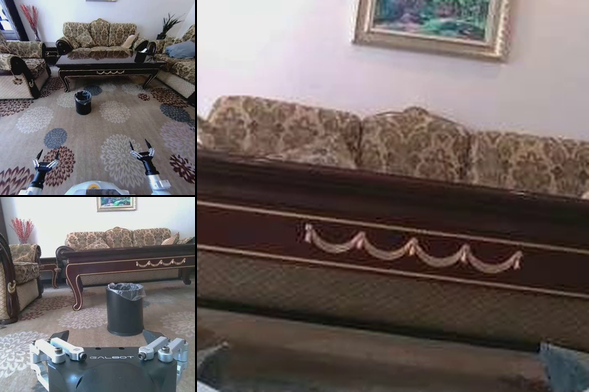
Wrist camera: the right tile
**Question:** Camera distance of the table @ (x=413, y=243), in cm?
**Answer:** That's 137.9 centimetres.

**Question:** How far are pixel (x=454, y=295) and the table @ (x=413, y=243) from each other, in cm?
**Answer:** I'd say 116.5 centimetres.

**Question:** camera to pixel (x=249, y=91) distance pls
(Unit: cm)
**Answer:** Close to 347.5 centimetres.

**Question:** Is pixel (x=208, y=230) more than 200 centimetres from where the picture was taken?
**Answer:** No

